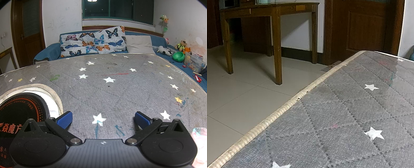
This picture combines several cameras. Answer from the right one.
[INFO] more distant of the point at (350, 70) / the point at (244, 54): The point at (244, 54).
[INFO] the point at (399, 139) depth: 19.4 cm.
[INFO] the point at (278, 29) compared to the point at (284, 166), nearer: The point at (284, 166).
[INFO] more remote of the point at (369, 76) and the point at (278, 55): The point at (278, 55).
